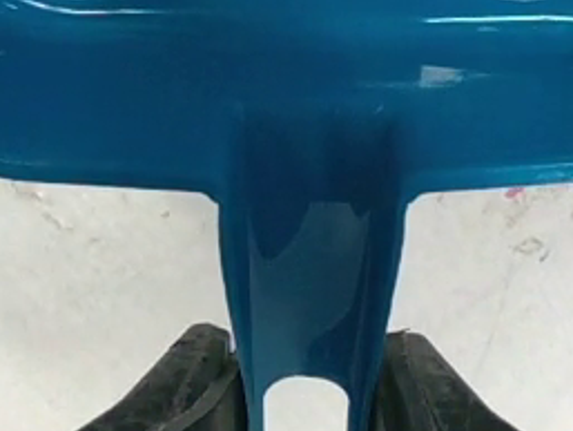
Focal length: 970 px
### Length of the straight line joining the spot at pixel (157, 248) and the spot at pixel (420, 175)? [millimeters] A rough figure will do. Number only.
139

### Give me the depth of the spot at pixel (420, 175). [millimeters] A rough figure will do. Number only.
108

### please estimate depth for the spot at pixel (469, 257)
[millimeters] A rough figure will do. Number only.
265

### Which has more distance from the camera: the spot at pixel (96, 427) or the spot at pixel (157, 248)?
spot at pixel (157, 248)

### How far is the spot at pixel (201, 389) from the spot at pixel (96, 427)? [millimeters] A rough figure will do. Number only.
15

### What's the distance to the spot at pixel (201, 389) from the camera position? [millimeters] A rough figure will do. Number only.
110

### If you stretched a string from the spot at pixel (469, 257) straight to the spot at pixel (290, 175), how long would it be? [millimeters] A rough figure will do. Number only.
165

